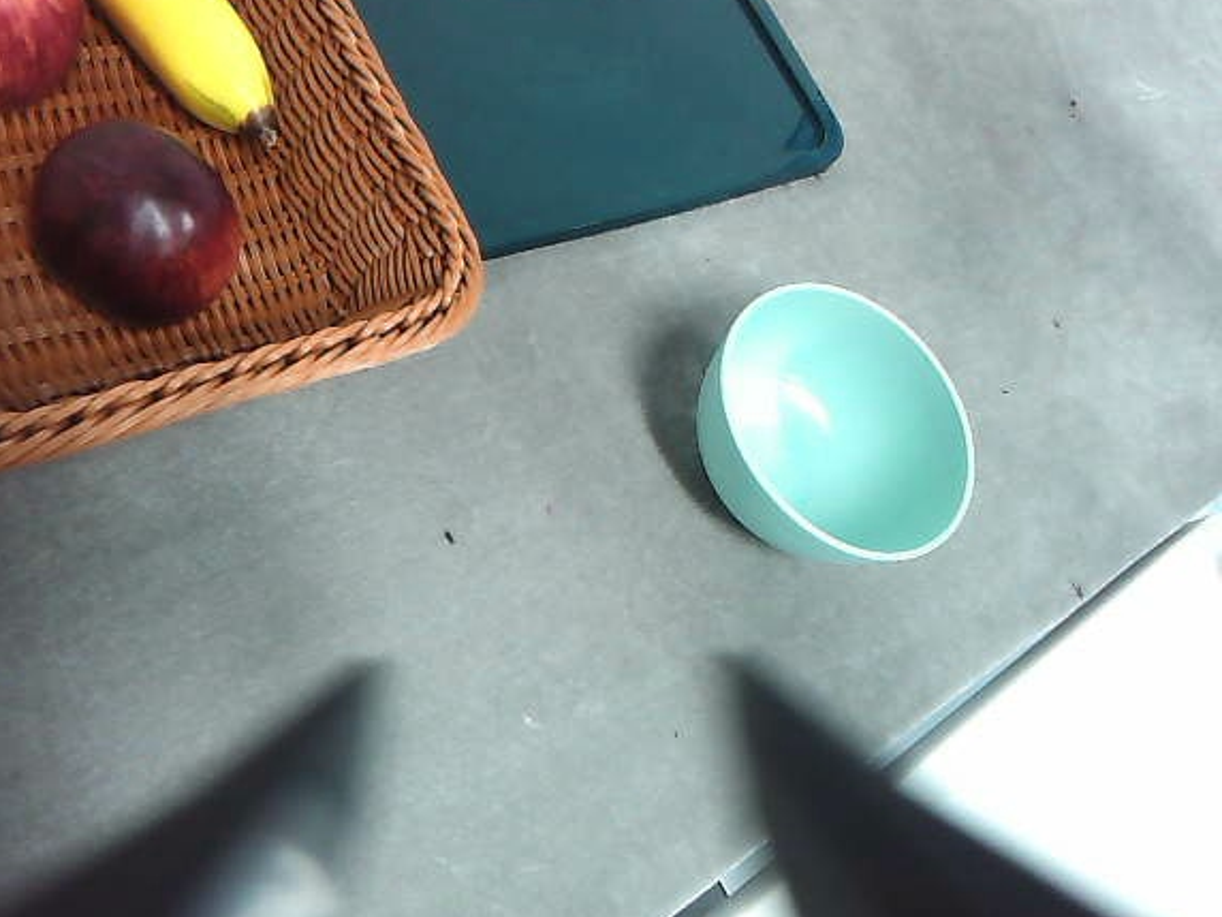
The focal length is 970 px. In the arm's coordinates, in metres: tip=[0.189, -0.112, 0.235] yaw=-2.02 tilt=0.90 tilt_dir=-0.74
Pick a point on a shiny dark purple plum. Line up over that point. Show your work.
Shiny dark purple plum: pixel (135, 219)
Where the gripper would land: (327, 855)
Offset right in the image: about -0.084 m
Offset up in the image: about 0.167 m
Image right, in the arm's axes = (cos(yaw), sin(yaw)) = (cos(-2.02), sin(-2.02)) = (-0.434, -0.901)
Image up, in the arm's axes = (-sin(yaw), cos(yaw)) = (0.901, -0.434)
Move = offset right * image right + offset up * image up = -0.084 * (-0.434, -0.901) + 0.167 * (0.901, -0.434) = (0.187, 0.003) m
Goal = tip + move = (0.189, -0.112) + (0.187, 0.003) = (0.376, -0.109) m
Length of the move = sqrt(0.187^2 + 0.003^2) = 0.187 m
Lined up before moving (within 0.02 m)? 0.187 >= 0.02, so no
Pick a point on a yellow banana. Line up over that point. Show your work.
Yellow banana: pixel (178, 22)
Where the gripper would land: (327, 855)
Offset right in the image: about -0.087 m
Offset up in the image: about 0.262 m
Image right, in the arm's axes = (cos(yaw), sin(yaw)) = (cos(-2.02), sin(-2.02)) = (-0.434, -0.901)
Image up, in the arm's axes = (-sin(yaw), cos(yaw)) = (0.901, -0.434)
Move = offset right * image right + offset up * image up = -0.087 * (-0.434, -0.901) + 0.262 * (0.901, -0.434) = (0.274, -0.035) m
Goal = tip + move = (0.189, -0.112) + (0.274, -0.035) = (0.463, -0.147) m
Length of the move = sqrt(0.274^2 + (-0.035)^2) = 0.276 m
Lined up before moving (within 0.02 m)? 0.276 >= 0.02, so no
